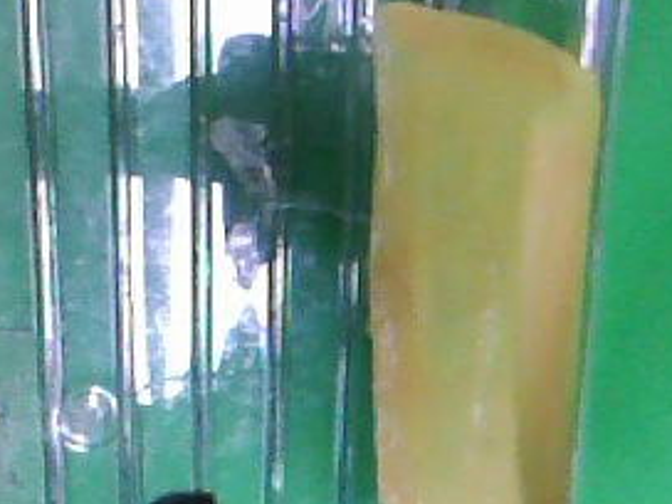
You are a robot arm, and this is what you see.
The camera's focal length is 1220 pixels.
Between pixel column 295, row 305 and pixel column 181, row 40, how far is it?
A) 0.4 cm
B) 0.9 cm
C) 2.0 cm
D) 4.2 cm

D)

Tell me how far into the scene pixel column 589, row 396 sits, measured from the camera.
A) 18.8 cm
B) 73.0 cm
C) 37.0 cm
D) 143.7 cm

A)

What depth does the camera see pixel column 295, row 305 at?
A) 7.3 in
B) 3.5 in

A)

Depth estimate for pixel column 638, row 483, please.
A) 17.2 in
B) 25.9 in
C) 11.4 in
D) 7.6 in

D)

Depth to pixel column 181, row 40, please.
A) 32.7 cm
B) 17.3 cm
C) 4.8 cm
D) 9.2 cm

B)

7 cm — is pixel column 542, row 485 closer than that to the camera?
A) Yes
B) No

B)

